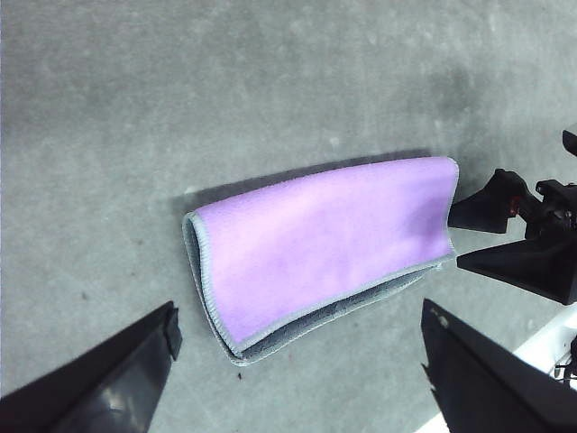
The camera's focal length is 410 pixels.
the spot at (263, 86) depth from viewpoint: 11.5 inches
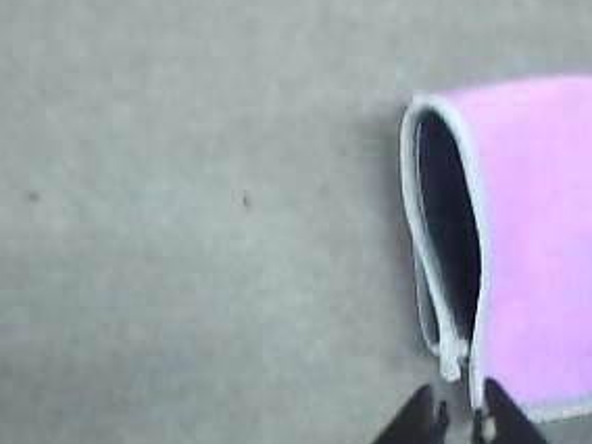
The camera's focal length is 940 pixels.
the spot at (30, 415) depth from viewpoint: 12.8 inches
